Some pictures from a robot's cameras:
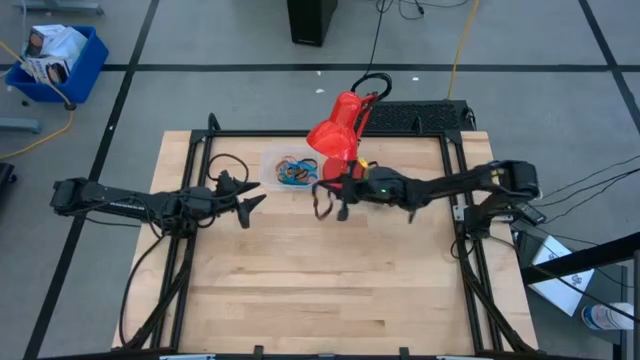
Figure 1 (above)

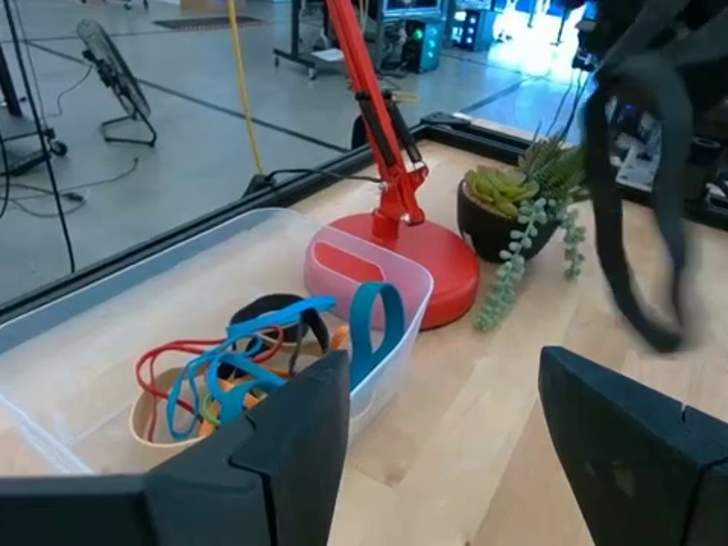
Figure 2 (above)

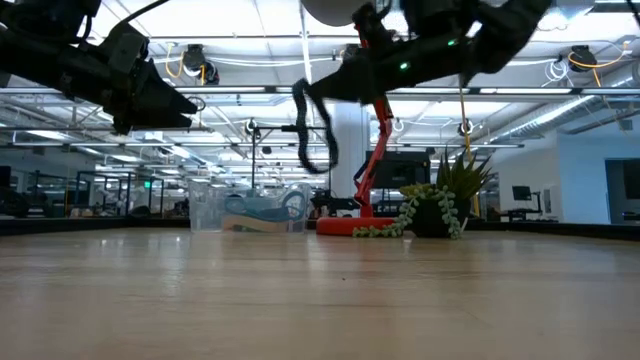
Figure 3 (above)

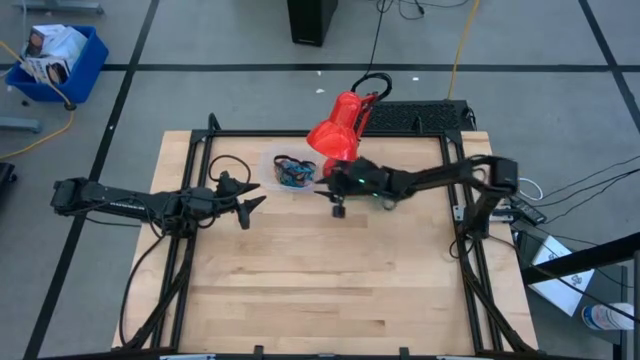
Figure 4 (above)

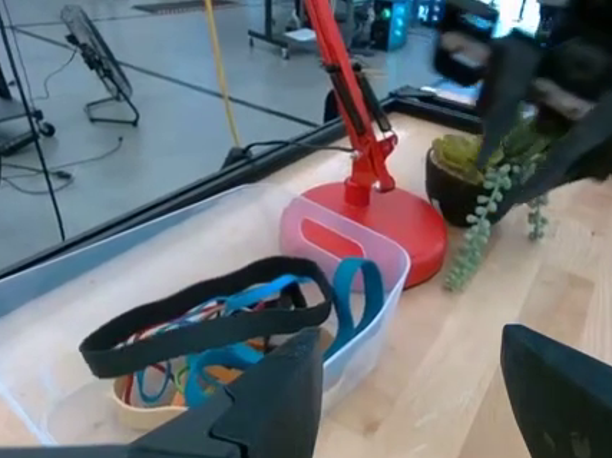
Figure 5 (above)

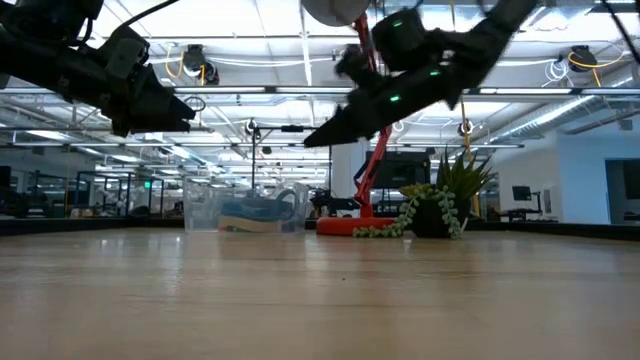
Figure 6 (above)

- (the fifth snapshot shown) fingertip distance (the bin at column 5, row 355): 297 mm
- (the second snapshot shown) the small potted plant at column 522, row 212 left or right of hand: right
